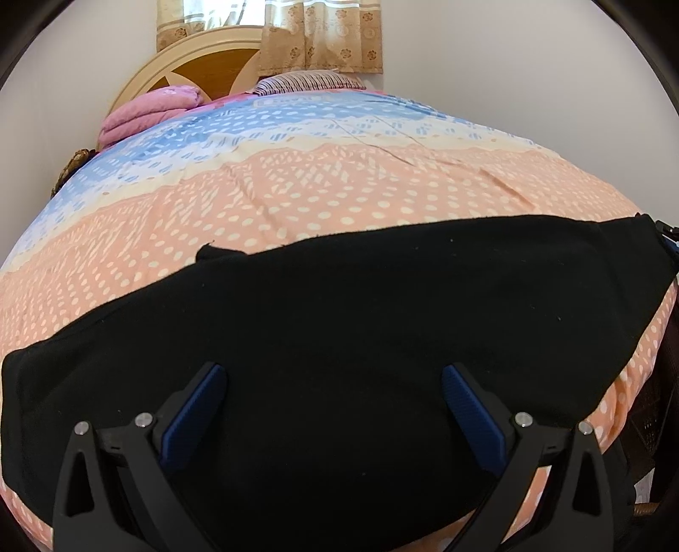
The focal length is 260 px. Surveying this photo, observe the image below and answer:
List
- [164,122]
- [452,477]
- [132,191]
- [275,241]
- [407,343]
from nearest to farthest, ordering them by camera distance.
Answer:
[452,477] < [407,343] < [275,241] < [132,191] < [164,122]

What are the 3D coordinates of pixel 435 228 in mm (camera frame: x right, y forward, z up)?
(66, 153, 40)

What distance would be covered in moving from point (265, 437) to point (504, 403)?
10.6 cm

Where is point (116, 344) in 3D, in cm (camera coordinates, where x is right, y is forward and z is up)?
(-12.3, 10.9, -3.0)

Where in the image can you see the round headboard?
[200,60]

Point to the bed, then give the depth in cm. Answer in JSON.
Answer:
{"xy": [340, 191], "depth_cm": 22.7}

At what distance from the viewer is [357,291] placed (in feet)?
0.42

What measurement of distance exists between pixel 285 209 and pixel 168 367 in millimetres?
154

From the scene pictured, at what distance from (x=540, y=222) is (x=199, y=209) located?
32.0 centimetres

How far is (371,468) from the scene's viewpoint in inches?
3.15

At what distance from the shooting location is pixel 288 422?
0.301 ft

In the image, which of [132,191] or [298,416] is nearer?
[298,416]

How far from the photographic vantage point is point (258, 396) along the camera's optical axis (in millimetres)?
99

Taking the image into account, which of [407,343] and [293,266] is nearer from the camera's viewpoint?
[407,343]

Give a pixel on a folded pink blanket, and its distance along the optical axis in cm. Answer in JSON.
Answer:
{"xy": [147, 109], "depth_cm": 81.6}

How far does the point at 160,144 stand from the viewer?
20.20 inches

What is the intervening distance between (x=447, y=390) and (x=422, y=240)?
0.09 meters

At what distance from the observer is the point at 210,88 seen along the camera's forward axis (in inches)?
44.82

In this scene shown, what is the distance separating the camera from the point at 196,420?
2.97 inches

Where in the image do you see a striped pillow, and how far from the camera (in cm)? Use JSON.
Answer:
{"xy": [306, 81], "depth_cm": 109.9}

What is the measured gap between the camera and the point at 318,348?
0.11 metres
